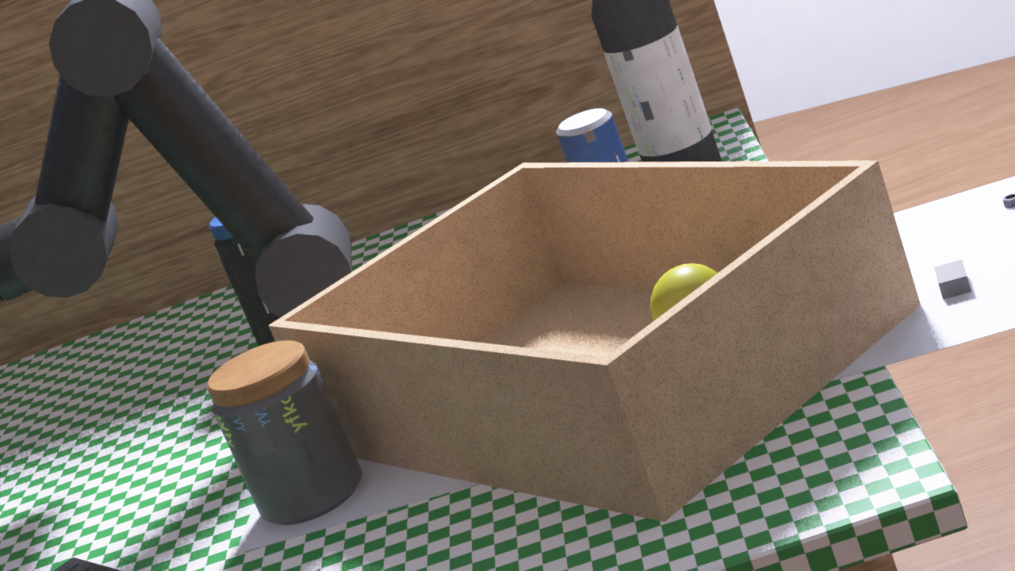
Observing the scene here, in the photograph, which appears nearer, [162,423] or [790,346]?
[790,346]

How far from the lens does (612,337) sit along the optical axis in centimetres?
152.2

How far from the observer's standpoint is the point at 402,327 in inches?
61.33

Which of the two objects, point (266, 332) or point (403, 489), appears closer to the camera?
point (403, 489)

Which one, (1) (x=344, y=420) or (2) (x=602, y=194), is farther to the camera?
(2) (x=602, y=194)

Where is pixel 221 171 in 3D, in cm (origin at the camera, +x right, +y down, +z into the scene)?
(-24.6, -9.8, 158.2)

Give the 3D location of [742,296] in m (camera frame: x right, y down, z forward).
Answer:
(0.161, 0.008, 1.255)

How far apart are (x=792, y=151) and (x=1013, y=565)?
1672 millimetres

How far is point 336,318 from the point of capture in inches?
59.60

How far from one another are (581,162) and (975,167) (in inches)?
70.41

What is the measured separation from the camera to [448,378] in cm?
132.4

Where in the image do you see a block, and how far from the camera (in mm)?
(952, 279), 1369 mm

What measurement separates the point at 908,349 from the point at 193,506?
23.46 inches

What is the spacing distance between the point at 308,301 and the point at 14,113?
0.62m

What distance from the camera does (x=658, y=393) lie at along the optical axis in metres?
1.21

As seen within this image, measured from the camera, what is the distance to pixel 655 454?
1208 millimetres

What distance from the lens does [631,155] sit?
196.5cm

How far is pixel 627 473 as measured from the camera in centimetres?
122.0
